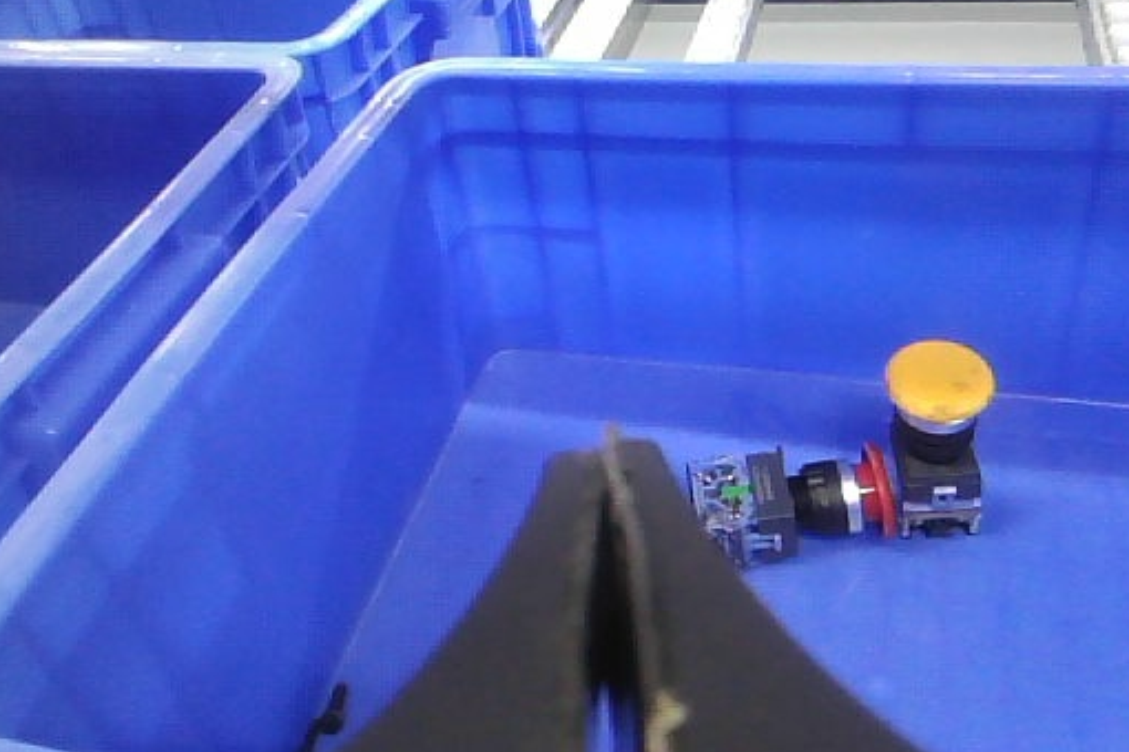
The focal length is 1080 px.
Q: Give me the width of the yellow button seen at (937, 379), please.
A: 0.037m.
